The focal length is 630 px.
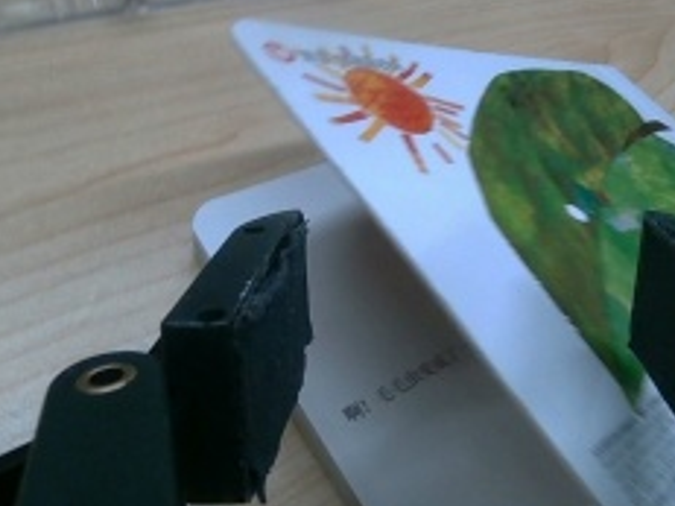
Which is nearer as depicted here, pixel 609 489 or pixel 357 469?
pixel 609 489

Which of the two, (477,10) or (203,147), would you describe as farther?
(477,10)

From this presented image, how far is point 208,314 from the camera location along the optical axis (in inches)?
2.88

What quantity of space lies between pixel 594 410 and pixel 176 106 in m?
0.159

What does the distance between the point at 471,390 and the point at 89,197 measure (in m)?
0.114

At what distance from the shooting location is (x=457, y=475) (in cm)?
14.7

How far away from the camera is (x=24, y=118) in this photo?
0.190 m

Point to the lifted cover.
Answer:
(550, 206)

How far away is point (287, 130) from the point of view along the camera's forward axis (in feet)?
0.682

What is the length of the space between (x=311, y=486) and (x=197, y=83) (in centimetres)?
13.4

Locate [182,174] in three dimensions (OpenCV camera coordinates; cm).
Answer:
(-4.4, -2.3, 18.9)

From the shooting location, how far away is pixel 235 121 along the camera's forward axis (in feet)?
0.673

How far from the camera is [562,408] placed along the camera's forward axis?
0.300ft

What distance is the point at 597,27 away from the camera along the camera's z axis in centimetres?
28.7

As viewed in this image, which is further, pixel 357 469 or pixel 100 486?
pixel 357 469

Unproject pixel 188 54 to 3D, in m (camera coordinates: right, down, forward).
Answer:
(-0.050, -0.068, 0.220)

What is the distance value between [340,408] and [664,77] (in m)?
0.226

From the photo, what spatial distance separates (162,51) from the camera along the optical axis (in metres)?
0.218
